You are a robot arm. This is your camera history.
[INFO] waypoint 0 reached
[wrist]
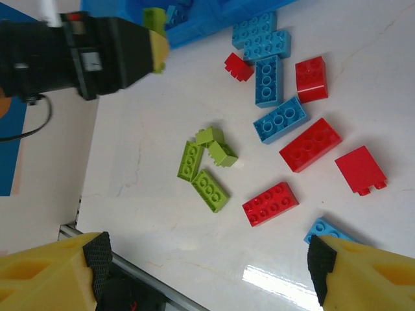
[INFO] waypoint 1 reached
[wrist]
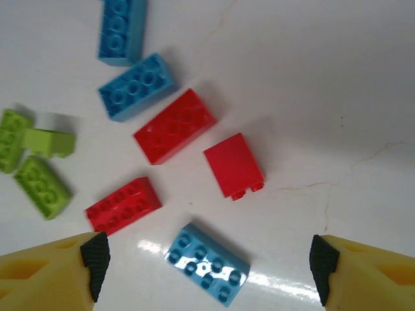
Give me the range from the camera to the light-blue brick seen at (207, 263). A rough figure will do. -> 20 cm
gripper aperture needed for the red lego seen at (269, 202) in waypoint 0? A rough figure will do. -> 3 cm
